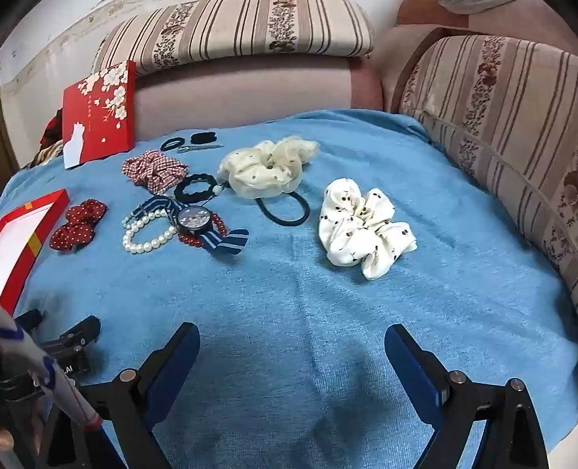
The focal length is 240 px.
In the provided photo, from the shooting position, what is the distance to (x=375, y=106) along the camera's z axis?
541 millimetres

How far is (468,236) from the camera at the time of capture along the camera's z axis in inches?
8.81

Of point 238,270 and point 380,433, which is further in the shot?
point 238,270

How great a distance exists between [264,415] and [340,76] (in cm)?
64.9

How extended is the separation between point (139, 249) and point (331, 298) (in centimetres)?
19.3

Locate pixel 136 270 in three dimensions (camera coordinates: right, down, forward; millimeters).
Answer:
(-149, 32, 199)

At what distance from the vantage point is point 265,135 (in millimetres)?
424

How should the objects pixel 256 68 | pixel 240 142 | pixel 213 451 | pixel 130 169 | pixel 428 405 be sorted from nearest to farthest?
1. pixel 428 405
2. pixel 213 451
3. pixel 130 169
4. pixel 240 142
5. pixel 256 68

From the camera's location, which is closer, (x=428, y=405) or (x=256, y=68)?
(x=428, y=405)

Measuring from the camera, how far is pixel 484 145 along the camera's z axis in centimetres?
29.3

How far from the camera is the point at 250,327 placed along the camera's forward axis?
15.8cm

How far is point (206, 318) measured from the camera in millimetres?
163

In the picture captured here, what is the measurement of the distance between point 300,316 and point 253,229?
10.7 cm

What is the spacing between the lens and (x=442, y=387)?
0.056 m

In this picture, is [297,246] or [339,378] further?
[297,246]

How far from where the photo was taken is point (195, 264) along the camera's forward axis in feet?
0.674

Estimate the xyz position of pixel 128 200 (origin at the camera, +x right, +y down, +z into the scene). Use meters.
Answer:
(-0.221, -0.052, 0.278)

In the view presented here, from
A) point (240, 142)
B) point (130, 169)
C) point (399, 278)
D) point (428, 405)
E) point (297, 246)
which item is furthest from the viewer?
point (240, 142)

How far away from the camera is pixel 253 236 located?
0.230 meters

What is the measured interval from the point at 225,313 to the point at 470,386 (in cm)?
15.9

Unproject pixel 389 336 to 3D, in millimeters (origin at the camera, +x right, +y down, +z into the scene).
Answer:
(48, 48, 100)

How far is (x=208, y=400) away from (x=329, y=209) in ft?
0.581

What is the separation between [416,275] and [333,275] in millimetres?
72
